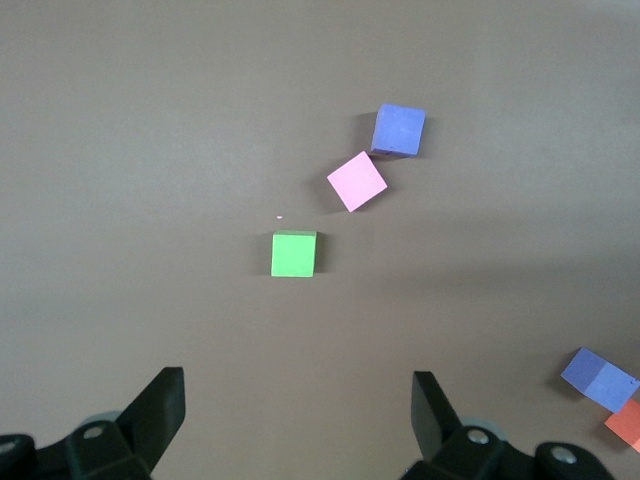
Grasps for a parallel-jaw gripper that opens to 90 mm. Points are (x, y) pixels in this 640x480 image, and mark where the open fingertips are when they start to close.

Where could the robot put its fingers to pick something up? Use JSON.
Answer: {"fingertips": [[368, 128], [423, 137]]}

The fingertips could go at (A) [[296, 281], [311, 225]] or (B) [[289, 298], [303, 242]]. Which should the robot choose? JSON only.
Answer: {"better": "A", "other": "finger_hits_object"}

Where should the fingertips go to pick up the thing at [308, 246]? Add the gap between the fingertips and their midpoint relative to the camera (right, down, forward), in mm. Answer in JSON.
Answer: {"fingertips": [[268, 250], [321, 254]], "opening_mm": 79, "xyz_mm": [-41, 13, 576]}

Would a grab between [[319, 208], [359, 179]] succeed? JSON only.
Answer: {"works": false, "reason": "finger_hits_object"}

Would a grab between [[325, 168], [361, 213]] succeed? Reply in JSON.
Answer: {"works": true}

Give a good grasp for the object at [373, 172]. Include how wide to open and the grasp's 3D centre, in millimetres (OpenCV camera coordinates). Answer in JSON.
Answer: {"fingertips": [[332, 198], [379, 165]], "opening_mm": 82, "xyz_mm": [47, -89, 558]}

